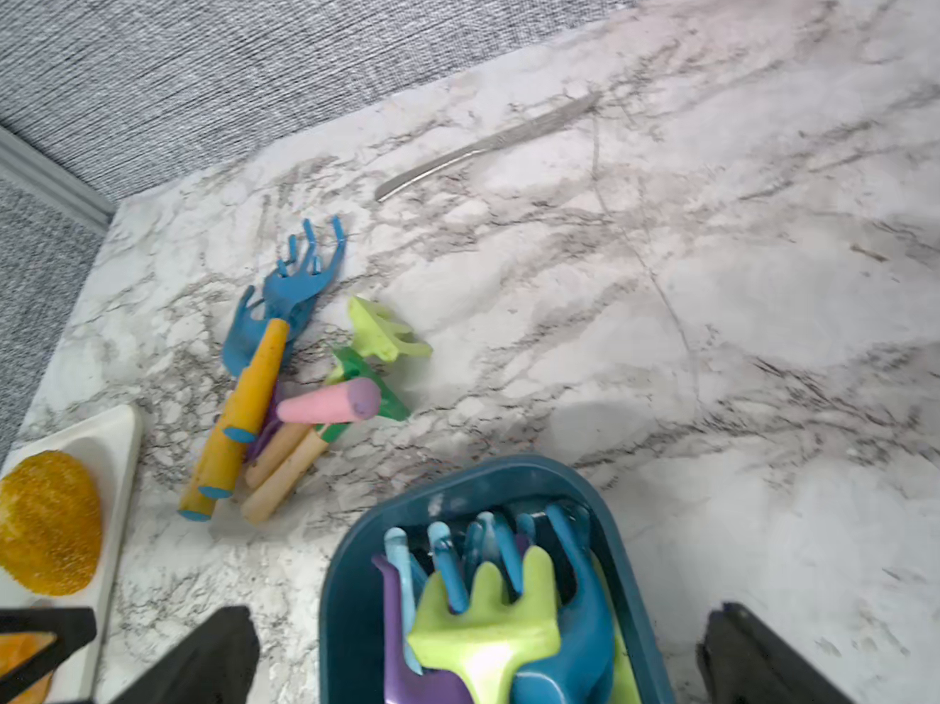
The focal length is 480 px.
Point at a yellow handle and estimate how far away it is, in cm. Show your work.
Position in the image: (247, 407)
Opposite edges: (234, 439), (280, 319)
Size in pixels = sqrt((280 - 234)^2 + (439 - 319)^2) = 129 px
True size ≈ 10.5 cm
Distance from the camera = focal length * true size / size in pixels = 480 * 10.5 / 129 = 39.1 cm
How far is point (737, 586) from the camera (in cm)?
24.2
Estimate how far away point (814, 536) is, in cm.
23.7
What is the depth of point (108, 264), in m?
0.694
